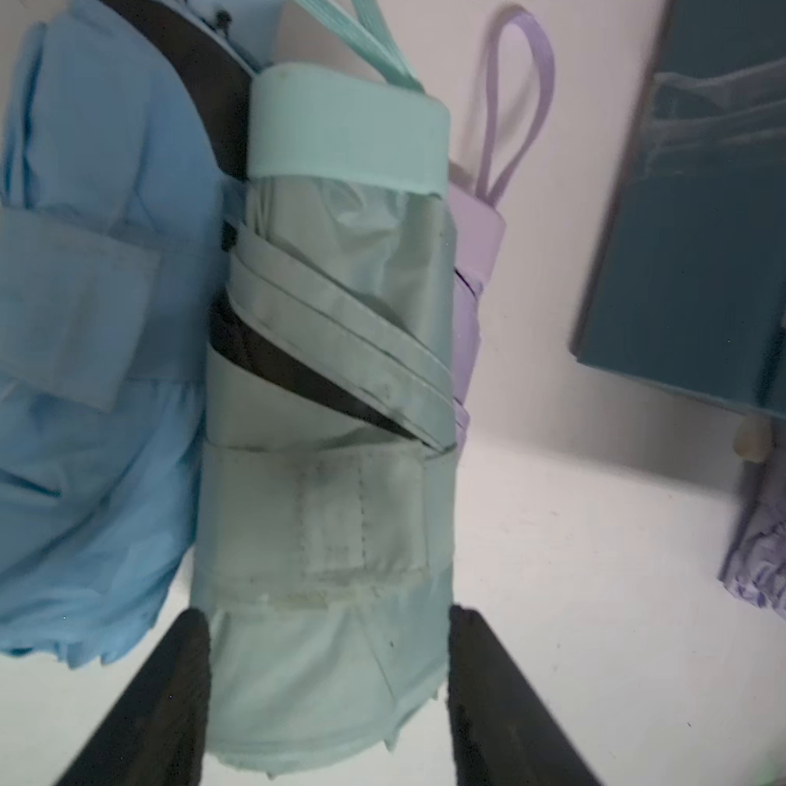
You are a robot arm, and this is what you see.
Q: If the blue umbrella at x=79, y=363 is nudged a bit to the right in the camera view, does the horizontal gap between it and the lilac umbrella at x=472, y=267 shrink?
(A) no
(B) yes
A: B
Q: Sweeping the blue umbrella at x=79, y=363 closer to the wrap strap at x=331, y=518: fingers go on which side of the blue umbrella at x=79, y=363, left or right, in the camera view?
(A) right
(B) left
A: B
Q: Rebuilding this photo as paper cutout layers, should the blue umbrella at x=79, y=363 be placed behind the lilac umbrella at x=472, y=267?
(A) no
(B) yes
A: A
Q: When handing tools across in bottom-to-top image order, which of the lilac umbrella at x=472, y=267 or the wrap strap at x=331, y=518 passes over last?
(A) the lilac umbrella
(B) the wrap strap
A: A
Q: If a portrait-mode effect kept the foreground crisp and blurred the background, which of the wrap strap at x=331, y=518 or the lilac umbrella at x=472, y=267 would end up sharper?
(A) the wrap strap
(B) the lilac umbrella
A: A
